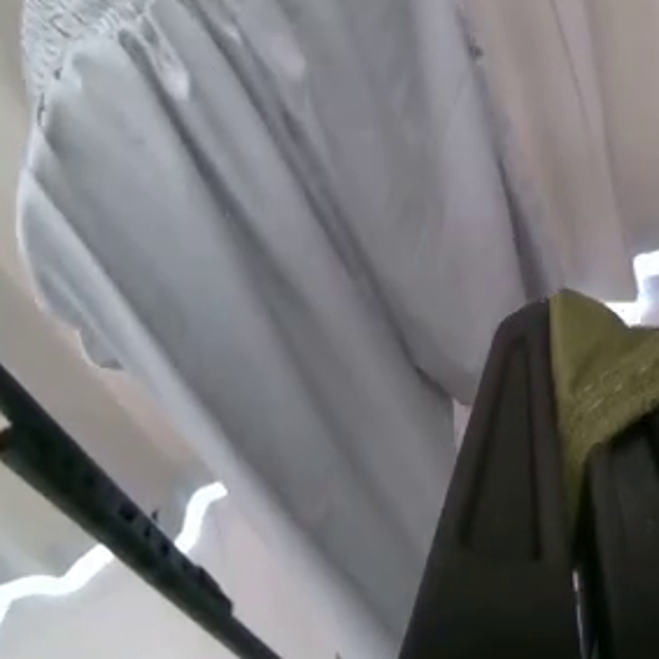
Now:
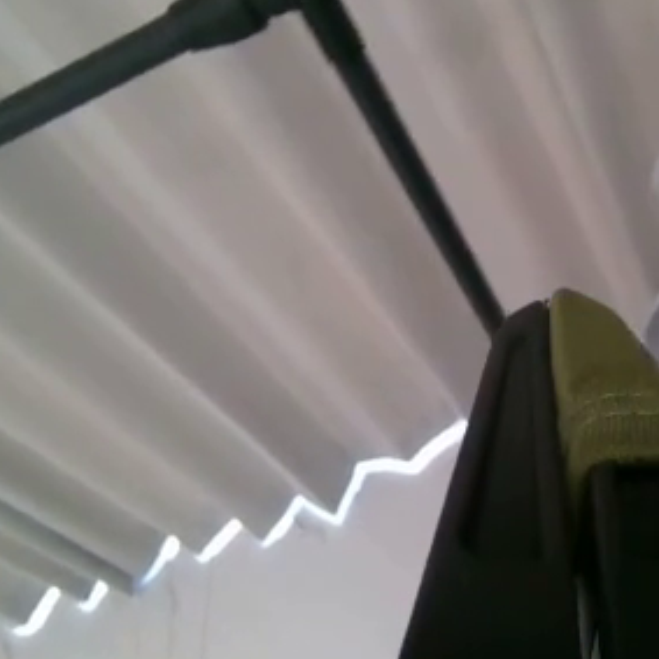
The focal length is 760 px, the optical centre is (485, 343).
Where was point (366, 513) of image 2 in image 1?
[11, 650]
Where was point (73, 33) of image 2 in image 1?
out of view
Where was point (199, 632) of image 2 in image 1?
out of view
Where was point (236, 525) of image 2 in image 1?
out of view
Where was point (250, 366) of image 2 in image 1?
out of view
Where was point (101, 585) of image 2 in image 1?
out of view
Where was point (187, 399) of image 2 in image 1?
out of view
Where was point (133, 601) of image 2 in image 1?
out of view
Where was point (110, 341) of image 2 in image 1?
out of view
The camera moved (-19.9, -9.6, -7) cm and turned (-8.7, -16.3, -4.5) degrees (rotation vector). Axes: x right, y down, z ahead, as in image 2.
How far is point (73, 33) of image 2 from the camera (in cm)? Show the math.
In image 1: out of view, so can't triangulate
Depth ≈ 97.6 cm
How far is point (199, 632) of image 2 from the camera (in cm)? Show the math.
In image 1: out of view, so can't triangulate
Depth ≈ 157.1 cm
